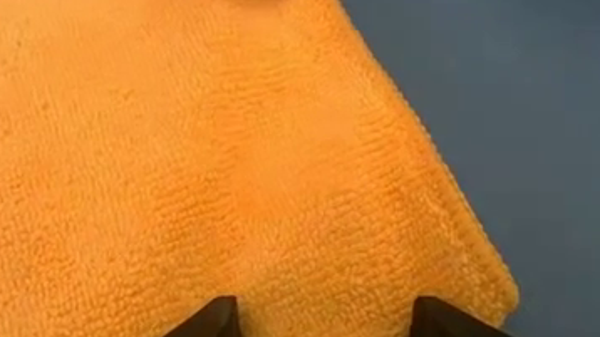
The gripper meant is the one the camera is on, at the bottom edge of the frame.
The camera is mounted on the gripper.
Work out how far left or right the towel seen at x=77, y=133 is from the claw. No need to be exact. left: 2 inches
